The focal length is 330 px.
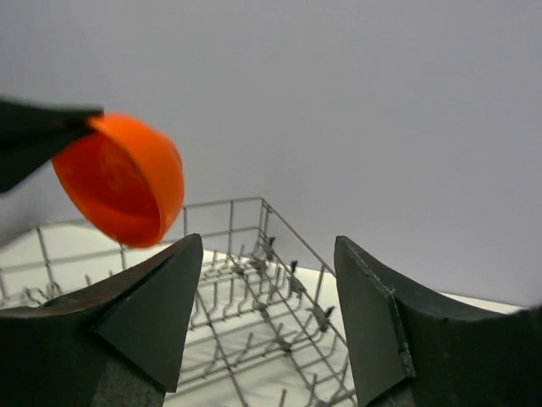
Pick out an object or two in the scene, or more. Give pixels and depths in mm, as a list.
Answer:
- rack (254, 288): 620 mm

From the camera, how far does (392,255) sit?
0.682m

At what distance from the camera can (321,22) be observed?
0.534m

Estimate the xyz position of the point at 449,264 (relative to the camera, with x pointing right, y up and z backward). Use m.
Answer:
(0.346, -0.128, -0.670)

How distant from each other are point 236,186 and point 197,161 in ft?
0.303

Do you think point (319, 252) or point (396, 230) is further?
point (319, 252)

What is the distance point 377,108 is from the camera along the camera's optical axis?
1.881ft

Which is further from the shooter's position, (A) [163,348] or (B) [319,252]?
(B) [319,252]

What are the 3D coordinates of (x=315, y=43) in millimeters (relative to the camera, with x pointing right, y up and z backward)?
(62, 259, -548)

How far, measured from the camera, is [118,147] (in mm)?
263

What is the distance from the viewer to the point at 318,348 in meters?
0.513

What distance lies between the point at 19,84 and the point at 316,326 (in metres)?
0.740

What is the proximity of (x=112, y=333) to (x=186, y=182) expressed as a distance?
25.20 inches

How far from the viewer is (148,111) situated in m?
0.642

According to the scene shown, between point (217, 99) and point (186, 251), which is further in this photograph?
point (217, 99)

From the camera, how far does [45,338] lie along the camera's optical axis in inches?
2.05

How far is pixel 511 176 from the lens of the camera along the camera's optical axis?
583mm

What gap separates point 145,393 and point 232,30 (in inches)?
22.87
